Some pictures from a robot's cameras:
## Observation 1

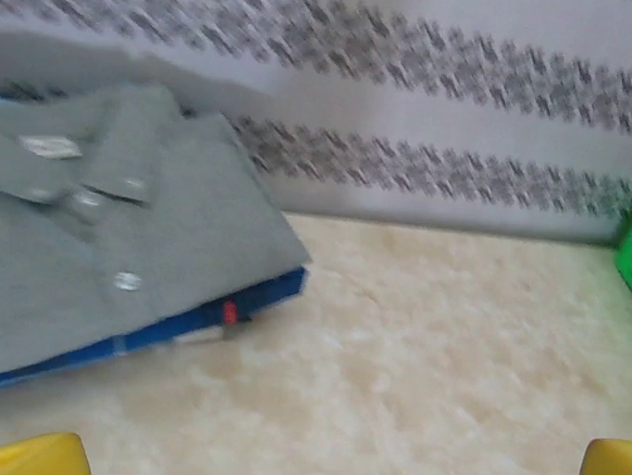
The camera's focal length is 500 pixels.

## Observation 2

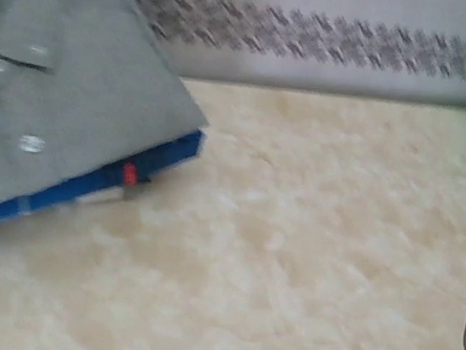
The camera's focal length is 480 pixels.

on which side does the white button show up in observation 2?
left
